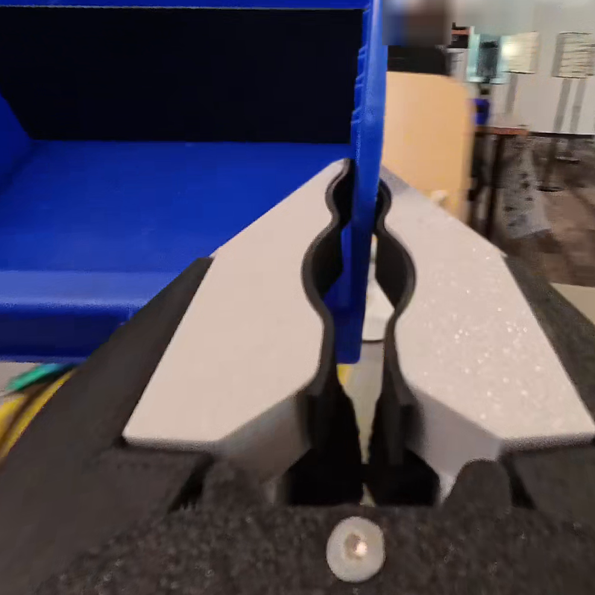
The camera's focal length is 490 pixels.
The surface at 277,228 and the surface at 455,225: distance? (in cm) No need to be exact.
4 cm
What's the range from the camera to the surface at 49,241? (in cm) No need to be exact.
24 cm
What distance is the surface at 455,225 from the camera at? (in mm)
100 mm
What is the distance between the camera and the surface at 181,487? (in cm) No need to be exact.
7 cm
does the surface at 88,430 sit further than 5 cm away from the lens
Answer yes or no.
Yes
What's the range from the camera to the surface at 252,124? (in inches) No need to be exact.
10 in
